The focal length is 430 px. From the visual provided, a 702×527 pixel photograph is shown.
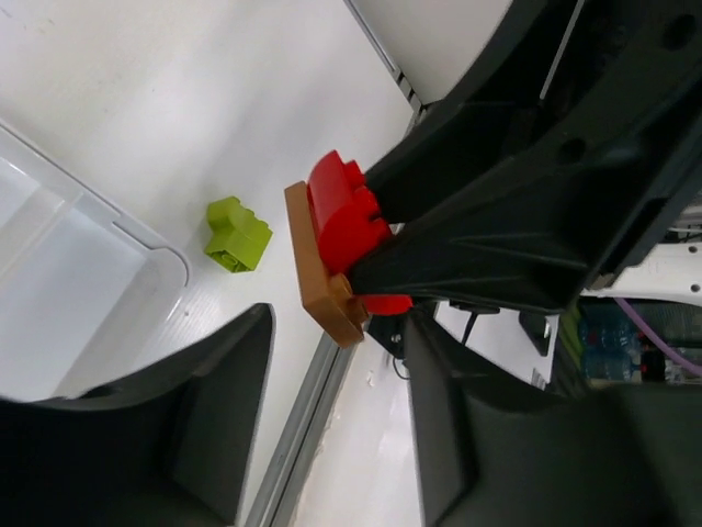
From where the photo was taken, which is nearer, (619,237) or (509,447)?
(509,447)

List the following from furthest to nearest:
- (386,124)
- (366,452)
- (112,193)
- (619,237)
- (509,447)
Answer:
(386,124) → (366,452) → (112,193) → (619,237) → (509,447)

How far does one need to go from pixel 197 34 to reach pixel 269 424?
1.099 ft

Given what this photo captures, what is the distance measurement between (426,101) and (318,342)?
1.365ft

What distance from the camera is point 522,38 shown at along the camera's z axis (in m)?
0.14

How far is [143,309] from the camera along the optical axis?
30.0 centimetres

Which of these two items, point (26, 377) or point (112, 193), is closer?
point (26, 377)

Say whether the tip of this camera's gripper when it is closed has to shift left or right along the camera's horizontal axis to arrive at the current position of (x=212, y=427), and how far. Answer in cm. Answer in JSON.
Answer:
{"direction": "left", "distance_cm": 2.2}

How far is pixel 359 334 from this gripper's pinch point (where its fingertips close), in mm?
12

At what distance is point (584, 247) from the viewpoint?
5.53 inches

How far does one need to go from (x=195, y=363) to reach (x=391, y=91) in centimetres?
53.5

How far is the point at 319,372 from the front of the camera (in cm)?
42.9

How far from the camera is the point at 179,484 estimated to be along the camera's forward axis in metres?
0.07

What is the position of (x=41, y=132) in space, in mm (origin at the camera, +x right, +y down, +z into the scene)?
(-193, -84, 265)

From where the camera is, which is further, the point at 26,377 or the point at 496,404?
the point at 26,377

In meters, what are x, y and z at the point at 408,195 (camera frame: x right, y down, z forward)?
(0.024, -0.029, 0.178)

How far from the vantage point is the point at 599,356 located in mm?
3881

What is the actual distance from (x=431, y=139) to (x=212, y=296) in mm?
243

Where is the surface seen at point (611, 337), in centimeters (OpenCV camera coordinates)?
(233.2, 62.7, 382.5)

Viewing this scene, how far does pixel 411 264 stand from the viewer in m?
0.15

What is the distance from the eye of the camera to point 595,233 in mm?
136

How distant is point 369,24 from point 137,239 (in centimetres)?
45.3

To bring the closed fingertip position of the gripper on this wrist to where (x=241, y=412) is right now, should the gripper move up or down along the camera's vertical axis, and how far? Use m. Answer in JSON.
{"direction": "down", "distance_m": 0.020}

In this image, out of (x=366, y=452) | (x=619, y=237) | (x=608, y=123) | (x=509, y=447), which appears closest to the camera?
(x=509, y=447)

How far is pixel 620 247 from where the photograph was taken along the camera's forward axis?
0.15m

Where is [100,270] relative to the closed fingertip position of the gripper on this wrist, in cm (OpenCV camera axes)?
(-15.9, -1.5, 13.2)

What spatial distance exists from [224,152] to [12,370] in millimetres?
215
